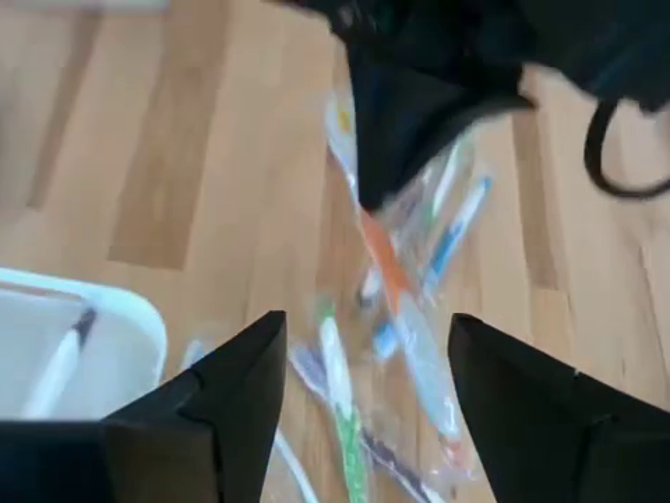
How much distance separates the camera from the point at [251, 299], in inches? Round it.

The point at [251, 299] lies at roughly 12 in from the camera.

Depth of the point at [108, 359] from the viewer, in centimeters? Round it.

The camera sees the point at [108, 359] at a depth of 23 cm.

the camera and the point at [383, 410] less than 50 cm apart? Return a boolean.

true

